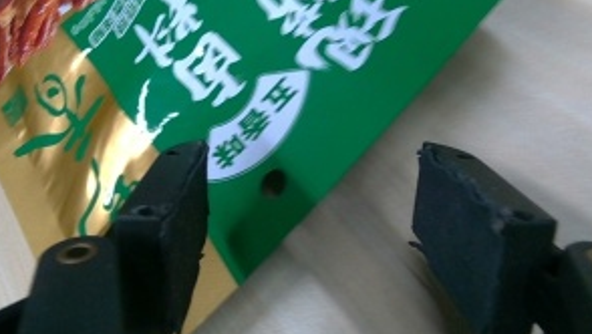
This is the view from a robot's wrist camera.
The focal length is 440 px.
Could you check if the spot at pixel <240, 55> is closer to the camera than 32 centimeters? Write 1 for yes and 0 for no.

1

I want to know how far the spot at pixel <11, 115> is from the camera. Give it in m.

Maybe 0.172 meters.

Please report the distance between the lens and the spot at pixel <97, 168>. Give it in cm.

14.7 centimeters.

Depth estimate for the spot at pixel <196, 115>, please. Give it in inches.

It's about 5.4 inches away.

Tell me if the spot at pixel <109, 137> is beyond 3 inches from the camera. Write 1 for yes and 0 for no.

1

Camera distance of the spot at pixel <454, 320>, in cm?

The depth is 11.0 centimeters.

